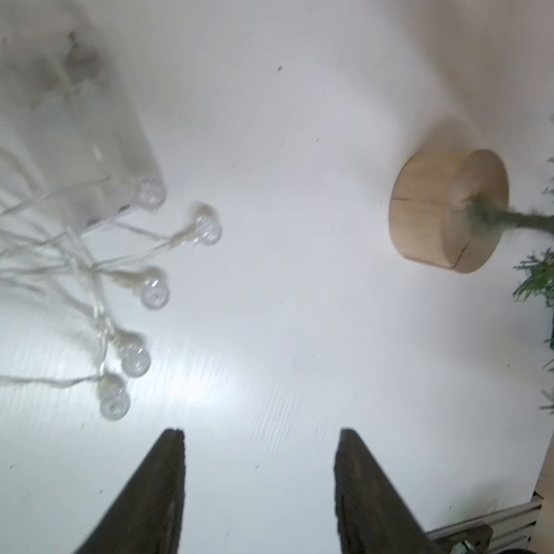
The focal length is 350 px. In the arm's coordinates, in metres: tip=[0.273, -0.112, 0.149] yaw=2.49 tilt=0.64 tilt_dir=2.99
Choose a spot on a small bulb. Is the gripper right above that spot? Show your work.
Small bulb: pixel (113, 406)
Going straight down, the gripper lands at: (137, 305)
Gap right in the image ≈ -0.016 m
Gap up in the image ≈ -0.056 m
Image right, in the arm's axes = (cos(yaw), sin(yaw)) = (cos(2.49), sin(2.49)) = (-0.795, 0.606)
Image up, in the arm's axes = (-sin(yaw), cos(yaw)) = (-0.606, -0.795)
Move = gap right × image right + gap up × image up = -0.016 × (-0.795, 0.606) + (-0.056) × (-0.606, -0.795) = (0.047, 0.035) m
Goal = tip + move = (0.273, -0.112) + (0.047, 0.035) = (0.320, -0.077) m
Distance to move = √(0.047² + 0.035²) = 0.059 m
Lined up (within 0.02 m)? 0.059 ≥ 0.02, so no
